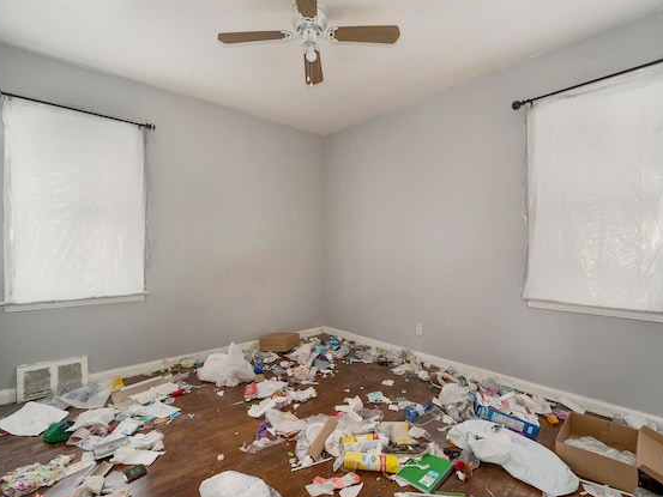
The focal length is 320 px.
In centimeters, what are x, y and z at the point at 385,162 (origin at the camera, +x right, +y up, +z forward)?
(61, 96, 358)

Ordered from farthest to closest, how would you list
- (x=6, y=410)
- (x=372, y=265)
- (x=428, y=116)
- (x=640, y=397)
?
(x=372, y=265) > (x=428, y=116) > (x=6, y=410) > (x=640, y=397)

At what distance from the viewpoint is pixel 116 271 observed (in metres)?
2.91

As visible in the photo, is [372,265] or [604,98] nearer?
[604,98]

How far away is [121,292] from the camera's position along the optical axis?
115 inches

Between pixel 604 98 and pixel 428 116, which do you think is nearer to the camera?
pixel 604 98

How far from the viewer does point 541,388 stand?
238 cm

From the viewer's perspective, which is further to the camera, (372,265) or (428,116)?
(372,265)

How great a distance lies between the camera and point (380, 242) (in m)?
3.66

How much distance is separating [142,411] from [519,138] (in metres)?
3.47

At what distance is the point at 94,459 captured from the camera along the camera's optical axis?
1.85 metres

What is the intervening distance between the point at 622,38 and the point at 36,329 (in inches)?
184

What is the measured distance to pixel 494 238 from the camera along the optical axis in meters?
2.67

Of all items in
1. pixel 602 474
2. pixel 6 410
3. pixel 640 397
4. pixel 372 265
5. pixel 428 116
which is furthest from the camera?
pixel 372 265

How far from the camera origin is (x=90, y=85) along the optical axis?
111 inches

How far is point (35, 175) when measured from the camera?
8.43ft

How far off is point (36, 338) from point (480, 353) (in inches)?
140

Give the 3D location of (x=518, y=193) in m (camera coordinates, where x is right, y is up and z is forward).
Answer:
(1.50, 0.44, 2.52)

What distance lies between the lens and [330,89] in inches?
120

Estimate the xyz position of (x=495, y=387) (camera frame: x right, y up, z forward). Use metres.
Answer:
(1.29, -1.09, 2.49)

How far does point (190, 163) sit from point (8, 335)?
194cm

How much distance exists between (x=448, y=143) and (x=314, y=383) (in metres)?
2.49

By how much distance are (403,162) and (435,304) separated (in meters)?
1.51
